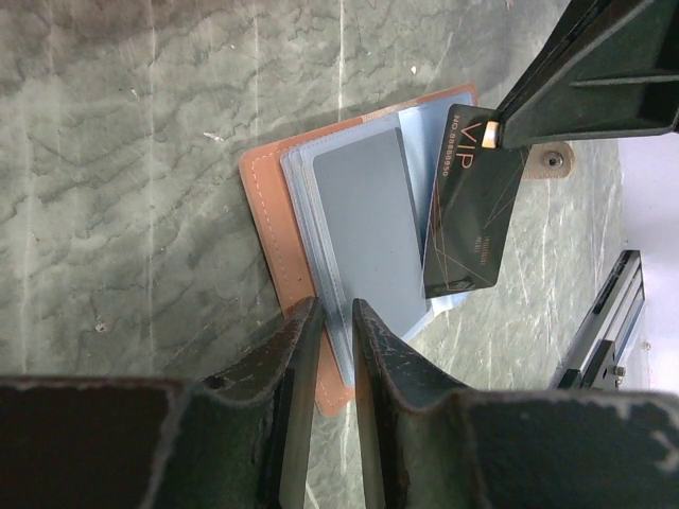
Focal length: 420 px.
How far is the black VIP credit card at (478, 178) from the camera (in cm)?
19.0
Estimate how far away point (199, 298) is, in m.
0.127
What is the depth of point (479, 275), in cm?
20.8
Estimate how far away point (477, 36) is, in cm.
24.5
